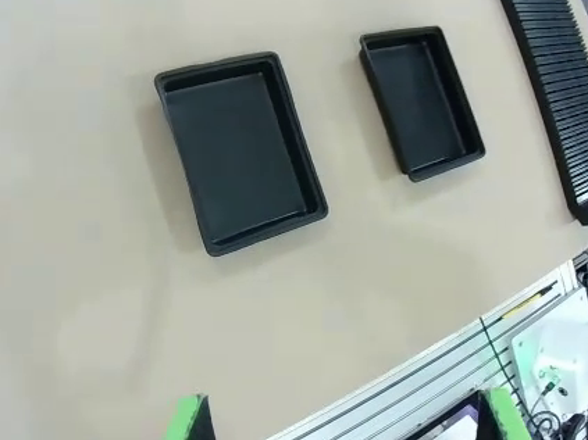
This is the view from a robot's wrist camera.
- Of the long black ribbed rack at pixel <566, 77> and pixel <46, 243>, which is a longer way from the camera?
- The long black ribbed rack at pixel <566, 77> is further away.
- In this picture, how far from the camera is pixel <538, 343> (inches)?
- 33.4 inches.
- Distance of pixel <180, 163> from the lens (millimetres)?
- Approximately 506 millimetres.
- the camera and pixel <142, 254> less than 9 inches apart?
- no
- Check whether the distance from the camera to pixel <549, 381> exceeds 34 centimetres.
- yes
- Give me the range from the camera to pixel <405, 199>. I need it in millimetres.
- 609 millimetres, roughly.
